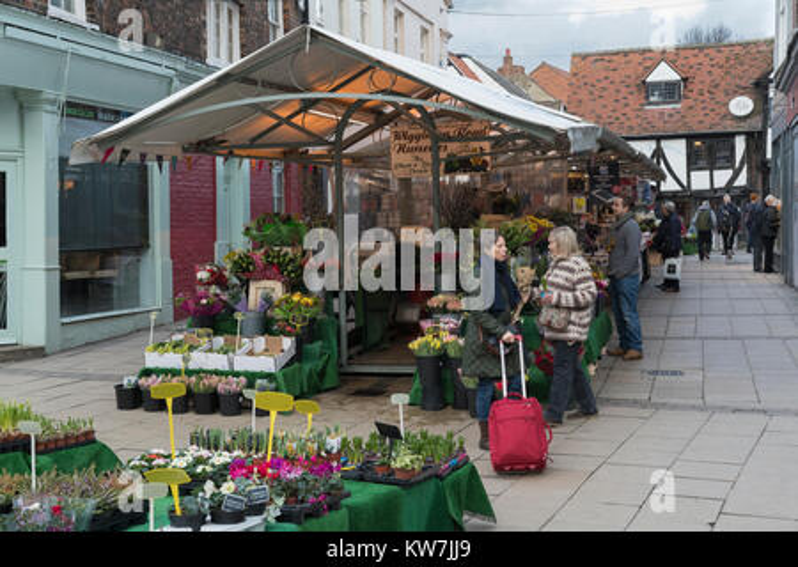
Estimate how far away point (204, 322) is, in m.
10.320
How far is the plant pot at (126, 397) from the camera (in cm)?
939.1
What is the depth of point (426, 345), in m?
9.078
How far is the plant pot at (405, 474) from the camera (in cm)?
476.2
